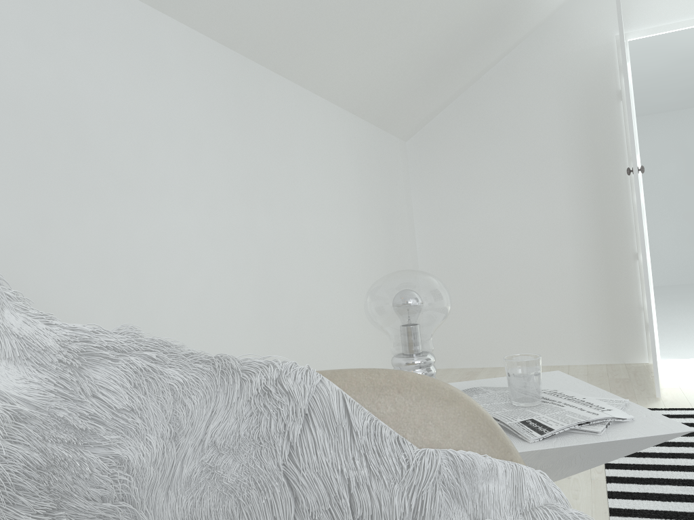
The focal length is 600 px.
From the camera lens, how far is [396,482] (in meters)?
0.74

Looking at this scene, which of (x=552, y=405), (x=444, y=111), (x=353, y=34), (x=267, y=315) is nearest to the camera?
(x=552, y=405)

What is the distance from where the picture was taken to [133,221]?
1602 millimetres

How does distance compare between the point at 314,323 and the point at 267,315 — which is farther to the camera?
the point at 314,323

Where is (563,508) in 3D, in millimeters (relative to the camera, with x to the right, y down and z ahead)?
(263, 302, 730)

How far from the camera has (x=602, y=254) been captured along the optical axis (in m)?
3.83

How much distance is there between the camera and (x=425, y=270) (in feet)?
14.0

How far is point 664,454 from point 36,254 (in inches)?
85.4

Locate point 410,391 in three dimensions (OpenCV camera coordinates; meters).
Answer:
(0.09, 0.18, 0.81)

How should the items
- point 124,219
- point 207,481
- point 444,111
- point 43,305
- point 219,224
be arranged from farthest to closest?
point 444,111 > point 219,224 > point 124,219 > point 43,305 > point 207,481

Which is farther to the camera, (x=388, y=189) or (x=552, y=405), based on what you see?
(x=388, y=189)

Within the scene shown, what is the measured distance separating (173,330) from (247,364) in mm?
997

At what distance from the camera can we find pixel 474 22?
3.24 m

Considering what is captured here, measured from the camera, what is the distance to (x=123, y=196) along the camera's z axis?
1.57 meters

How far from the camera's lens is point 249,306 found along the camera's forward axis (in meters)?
2.10

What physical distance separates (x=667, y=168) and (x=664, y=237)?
100 centimetres

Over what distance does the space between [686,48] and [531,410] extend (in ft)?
19.2

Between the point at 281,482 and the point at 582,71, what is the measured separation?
3.80 m

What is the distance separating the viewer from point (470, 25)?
323 cm

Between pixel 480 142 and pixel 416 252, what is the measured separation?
0.87m

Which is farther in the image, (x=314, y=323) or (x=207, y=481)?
(x=314, y=323)

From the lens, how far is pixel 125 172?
1588 mm

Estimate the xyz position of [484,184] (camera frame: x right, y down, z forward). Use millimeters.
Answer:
(933, -514, 4086)
